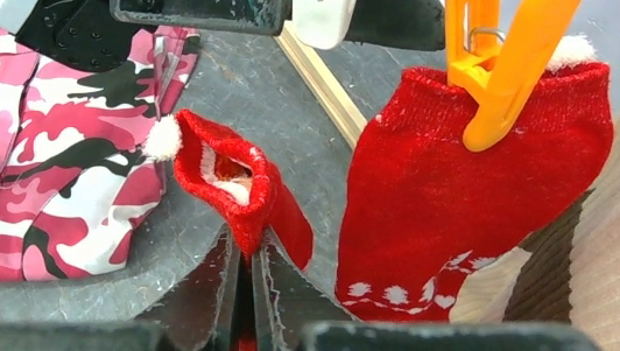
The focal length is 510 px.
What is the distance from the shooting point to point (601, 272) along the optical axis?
0.180 m

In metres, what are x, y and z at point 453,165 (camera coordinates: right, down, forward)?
(0.043, -0.003, 0.159)

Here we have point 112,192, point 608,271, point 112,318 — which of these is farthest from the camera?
point 112,192

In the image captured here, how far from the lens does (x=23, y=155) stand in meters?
0.462

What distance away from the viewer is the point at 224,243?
0.122 metres

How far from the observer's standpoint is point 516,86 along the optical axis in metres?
0.128

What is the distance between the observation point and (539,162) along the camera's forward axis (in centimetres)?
16.0

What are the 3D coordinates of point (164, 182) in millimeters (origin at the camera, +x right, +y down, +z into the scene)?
(-135, 7, 456)

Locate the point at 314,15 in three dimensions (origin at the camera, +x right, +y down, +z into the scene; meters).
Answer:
(0.001, -0.045, 0.141)

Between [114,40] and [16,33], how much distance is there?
0.058 m

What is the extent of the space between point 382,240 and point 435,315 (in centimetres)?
6.9

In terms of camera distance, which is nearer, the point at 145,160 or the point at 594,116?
the point at 594,116

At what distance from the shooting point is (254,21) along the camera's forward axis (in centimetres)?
15.2

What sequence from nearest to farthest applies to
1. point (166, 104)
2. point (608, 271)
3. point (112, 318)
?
point (608, 271), point (112, 318), point (166, 104)

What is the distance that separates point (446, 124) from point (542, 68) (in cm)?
2.9

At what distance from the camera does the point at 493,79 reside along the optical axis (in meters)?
0.129

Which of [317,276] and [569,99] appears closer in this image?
[569,99]

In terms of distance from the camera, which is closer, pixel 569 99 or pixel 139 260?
pixel 569 99

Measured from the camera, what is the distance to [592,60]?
15.3 cm

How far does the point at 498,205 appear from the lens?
177mm

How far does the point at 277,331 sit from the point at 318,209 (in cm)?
41.4

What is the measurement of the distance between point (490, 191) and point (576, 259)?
52 millimetres

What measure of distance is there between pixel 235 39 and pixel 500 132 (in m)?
0.513
